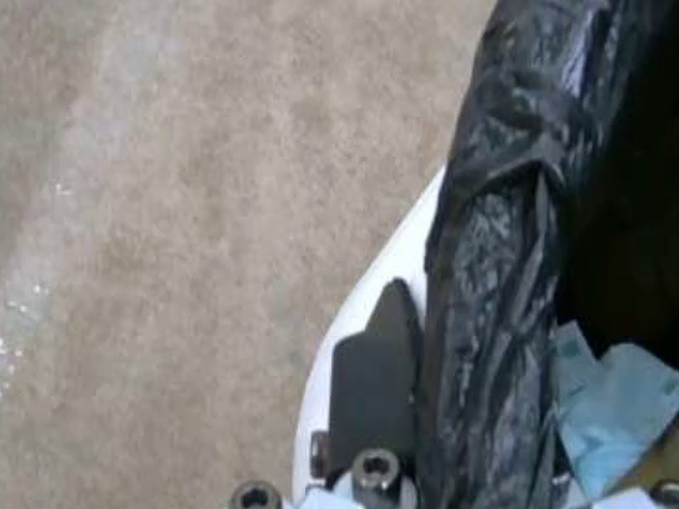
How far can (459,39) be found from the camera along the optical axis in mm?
917

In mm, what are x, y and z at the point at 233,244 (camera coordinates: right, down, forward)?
(-106, -6, 624)

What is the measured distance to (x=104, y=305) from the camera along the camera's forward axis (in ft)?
1.816

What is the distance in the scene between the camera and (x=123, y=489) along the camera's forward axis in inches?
18.74

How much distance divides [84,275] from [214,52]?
11.48 inches

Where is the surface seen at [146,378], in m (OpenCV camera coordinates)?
(-0.166, 0.082, 0.528)

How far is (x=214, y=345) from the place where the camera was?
1.841 feet

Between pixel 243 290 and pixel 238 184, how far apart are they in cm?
10.7

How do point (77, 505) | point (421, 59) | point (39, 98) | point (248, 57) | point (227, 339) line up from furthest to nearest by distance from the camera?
1. point (421, 59)
2. point (248, 57)
3. point (39, 98)
4. point (227, 339)
5. point (77, 505)

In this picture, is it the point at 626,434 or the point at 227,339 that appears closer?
the point at 626,434

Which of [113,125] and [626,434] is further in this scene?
[113,125]

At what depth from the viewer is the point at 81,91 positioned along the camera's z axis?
0.675m

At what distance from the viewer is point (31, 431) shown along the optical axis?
482mm

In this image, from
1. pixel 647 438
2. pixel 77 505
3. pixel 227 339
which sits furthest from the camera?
pixel 227 339

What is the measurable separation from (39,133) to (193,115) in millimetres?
157

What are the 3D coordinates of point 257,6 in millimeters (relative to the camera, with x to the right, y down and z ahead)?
(-107, -242, 828)

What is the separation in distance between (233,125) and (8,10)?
266 mm

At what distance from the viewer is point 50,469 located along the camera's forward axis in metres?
0.471

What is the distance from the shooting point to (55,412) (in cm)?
49.4

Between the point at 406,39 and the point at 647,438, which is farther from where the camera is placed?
the point at 406,39

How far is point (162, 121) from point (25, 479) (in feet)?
1.073

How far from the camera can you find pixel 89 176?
62.1 cm

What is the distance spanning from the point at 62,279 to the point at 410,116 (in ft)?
1.458
